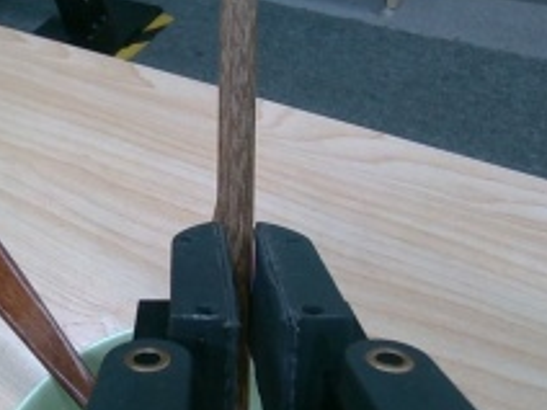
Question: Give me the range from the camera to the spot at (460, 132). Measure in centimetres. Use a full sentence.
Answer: The estimated depth of the spot at (460, 132) from the camera is 118.9 cm.

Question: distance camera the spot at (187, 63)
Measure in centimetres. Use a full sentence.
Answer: The estimated depth of the spot at (187, 63) from the camera is 139.2 cm.

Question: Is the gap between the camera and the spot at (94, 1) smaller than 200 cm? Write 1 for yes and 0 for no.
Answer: 1

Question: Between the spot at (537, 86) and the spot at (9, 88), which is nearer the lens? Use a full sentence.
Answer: In this photo, of the spot at (9, 88) and the spot at (537, 86), the one closer to the camera is the spot at (9, 88).

